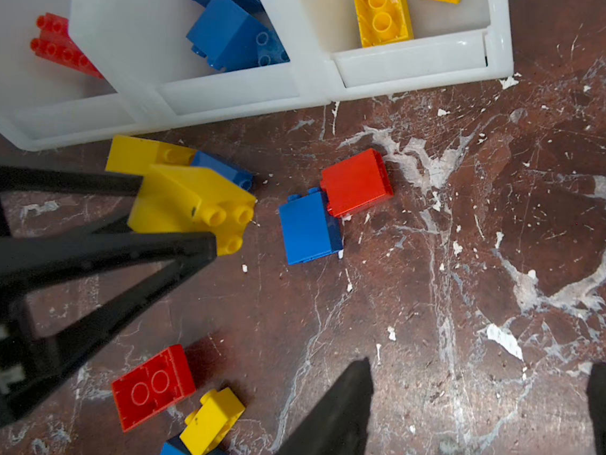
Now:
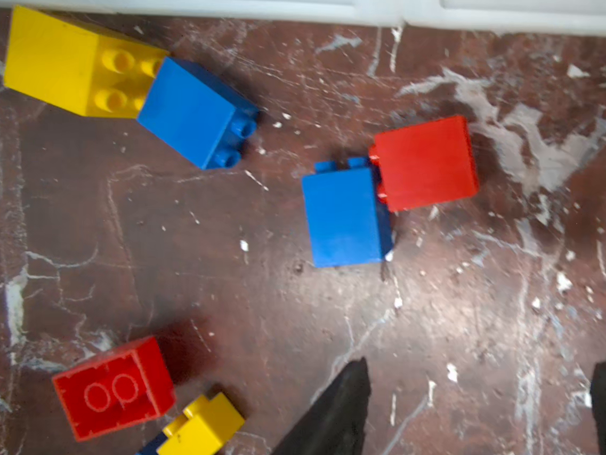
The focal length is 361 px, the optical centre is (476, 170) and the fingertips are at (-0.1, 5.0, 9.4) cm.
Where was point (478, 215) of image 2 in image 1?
[396, 213]
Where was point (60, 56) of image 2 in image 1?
[136, 161]
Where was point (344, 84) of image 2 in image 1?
[305, 148]
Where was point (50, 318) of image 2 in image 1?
[108, 354]
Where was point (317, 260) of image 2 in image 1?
[289, 265]
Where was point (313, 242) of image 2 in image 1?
[287, 254]
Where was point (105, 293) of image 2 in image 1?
[148, 325]
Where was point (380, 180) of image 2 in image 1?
[327, 200]
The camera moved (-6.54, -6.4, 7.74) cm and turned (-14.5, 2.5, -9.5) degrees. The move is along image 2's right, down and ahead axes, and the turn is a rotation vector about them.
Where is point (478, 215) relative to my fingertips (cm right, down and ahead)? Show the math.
Same point in image 1: (396, 213)
Lens distortion: small
Without the rotation = (396, 213) rotated by (14.5, -2.5, 9.5) degrees = (380, 106)
Disparity in y = 106 - 215 = -109 px
Pixels from centre = 106 - 170 = -64 px
Depth = (focal length * move down - pixels from centre * move ahead) / disparity = (361 * (-6.4) - (-64) * 7.74) / (-109) = (-2310.4 - (-495.36)) / (-109) = -1815.04 / (-109) = 16.7 cm
Right of the camera ~ 0.1 cm
Down from the camera ~ 1.9 cm
Offset = (right, down, depth) - fingertips = (0.1, 1.9, 16.7) - (-0.1, 5.0, 9.4) = (0.2, -3.1, 7.3) cm
Is that point where the fingertips would close? no
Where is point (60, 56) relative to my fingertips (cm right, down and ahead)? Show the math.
Same point in image 1: (136, 161)
Lens distortion: small, but non-square pixels can throw off triangulation
Depth by eye ~ 14.5 cm
Right of the camera ~ -16.8 cm
Down from the camera ~ -4.3 cm
Offset = (right, down, depth) - fingertips = (-16.8, -4.3, 14.5) - (-0.1, 5.0, 9.4) = (-16.7, -9.3, 5.1) cm
Is that point where the fingertips would close? no
